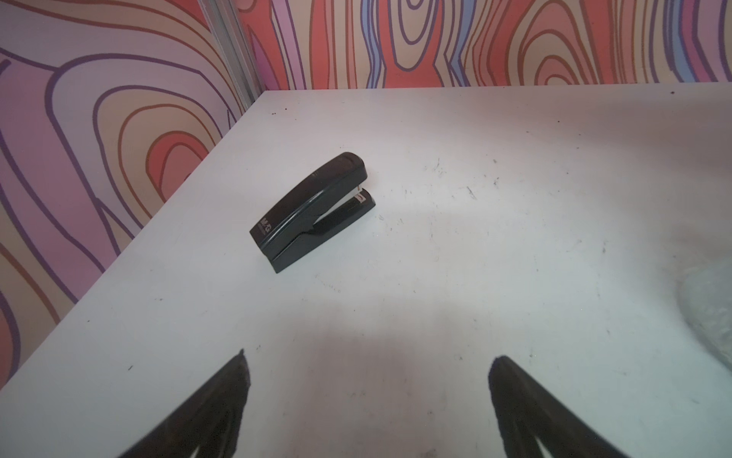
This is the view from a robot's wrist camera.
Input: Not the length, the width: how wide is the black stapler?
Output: 4.8 cm
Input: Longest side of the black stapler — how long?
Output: 9.7 cm
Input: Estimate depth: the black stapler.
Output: 19.2 cm
